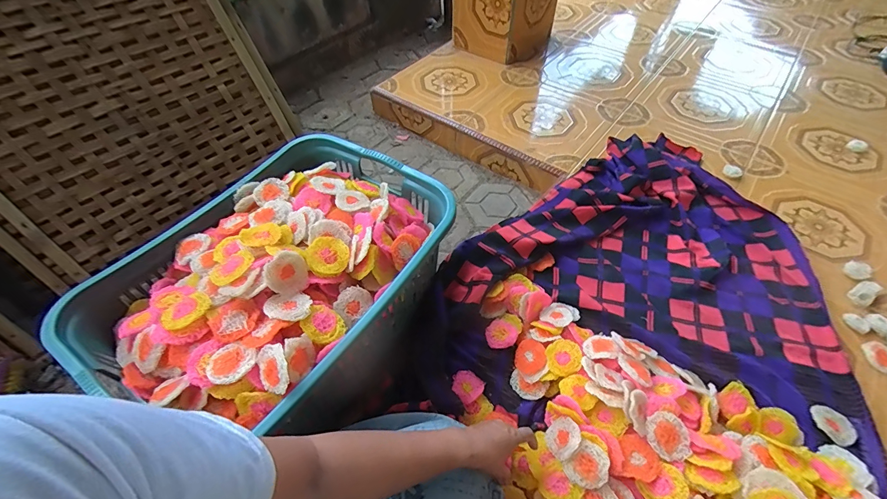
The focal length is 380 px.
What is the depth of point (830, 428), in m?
0.666
